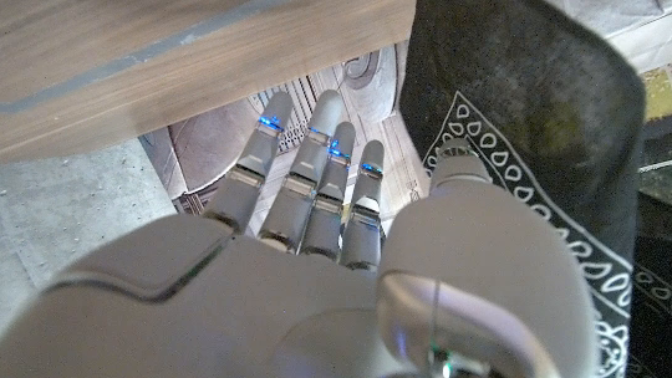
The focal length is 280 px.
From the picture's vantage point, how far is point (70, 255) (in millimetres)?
447

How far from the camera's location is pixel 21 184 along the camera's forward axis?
0.414m

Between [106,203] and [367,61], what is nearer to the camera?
[367,61]

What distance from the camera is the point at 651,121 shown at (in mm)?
377

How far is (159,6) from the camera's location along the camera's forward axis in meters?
0.163

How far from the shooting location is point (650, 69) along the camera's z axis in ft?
1.216

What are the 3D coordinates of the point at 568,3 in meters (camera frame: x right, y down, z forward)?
(0.330, -0.244, 0.376)

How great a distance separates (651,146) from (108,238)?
87.7 cm

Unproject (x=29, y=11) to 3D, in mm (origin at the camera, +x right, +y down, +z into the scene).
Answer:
(-142, -76, 138)

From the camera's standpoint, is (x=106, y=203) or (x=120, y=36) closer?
(x=120, y=36)

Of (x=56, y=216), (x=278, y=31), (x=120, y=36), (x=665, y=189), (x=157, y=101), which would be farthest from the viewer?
(x=56, y=216)

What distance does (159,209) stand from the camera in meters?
0.623

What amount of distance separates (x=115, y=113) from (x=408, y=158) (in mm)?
407

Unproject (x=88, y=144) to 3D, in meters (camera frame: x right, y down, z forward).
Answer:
(-0.375, -0.062, 0.445)

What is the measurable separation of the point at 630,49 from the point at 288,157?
53.9cm

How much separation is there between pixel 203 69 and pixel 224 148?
239 mm

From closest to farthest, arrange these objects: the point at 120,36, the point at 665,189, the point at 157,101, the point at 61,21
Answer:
the point at 61,21
the point at 120,36
the point at 157,101
the point at 665,189

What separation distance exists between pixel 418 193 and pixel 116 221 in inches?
21.64

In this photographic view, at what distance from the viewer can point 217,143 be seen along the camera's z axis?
50.3 centimetres

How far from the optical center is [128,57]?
0.692 feet

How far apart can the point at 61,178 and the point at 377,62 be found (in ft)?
1.734

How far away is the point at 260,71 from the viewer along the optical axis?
34.9 centimetres

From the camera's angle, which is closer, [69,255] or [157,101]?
[157,101]
